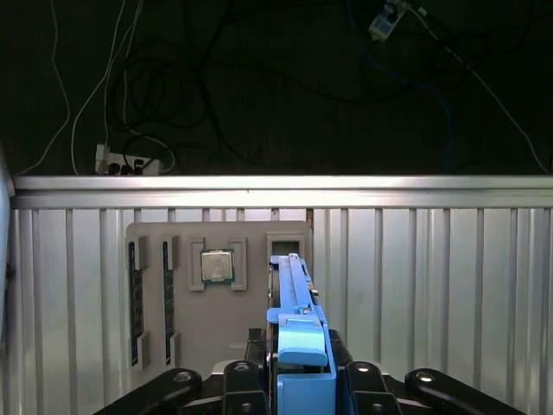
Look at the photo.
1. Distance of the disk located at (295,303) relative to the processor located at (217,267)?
22.8cm
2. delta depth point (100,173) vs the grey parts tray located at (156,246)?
79.8cm
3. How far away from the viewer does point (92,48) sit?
122.1cm
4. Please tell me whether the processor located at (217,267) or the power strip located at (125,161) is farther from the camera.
the power strip
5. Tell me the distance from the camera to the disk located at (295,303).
16.2cm
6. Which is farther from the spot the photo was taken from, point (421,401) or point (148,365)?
point (148,365)
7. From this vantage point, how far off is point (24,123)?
122.7cm
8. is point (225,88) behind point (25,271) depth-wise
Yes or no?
yes
